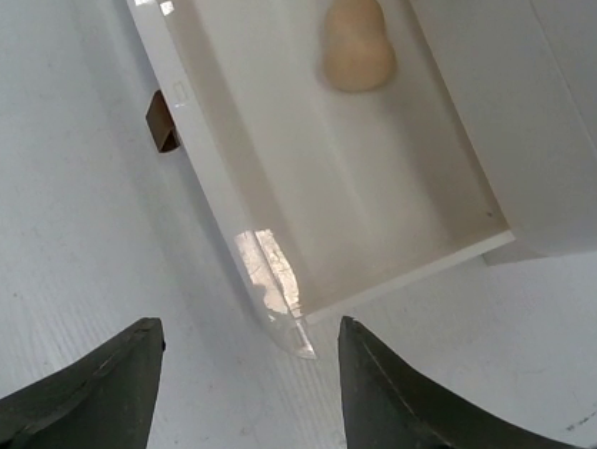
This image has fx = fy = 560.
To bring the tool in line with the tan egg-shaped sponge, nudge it right.
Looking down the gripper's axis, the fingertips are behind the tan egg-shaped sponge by 189 mm.
